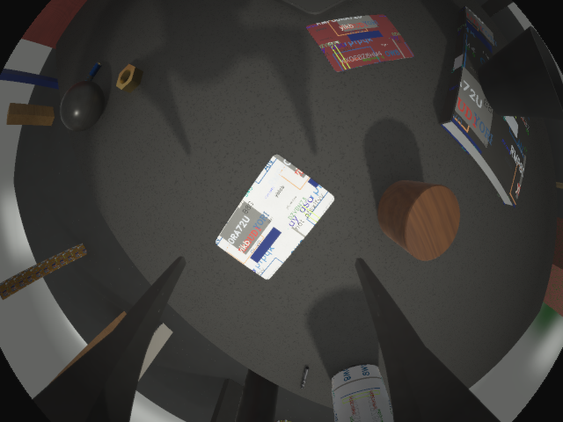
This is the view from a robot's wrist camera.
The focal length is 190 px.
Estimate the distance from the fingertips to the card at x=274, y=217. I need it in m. 0.055
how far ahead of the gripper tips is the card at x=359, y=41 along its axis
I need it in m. 0.091
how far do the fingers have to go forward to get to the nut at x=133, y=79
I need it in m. 0.086
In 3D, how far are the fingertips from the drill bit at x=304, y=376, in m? 0.201
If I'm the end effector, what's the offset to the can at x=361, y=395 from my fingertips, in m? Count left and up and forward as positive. (-0.092, -0.167, -0.044)
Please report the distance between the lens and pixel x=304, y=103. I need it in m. 0.125
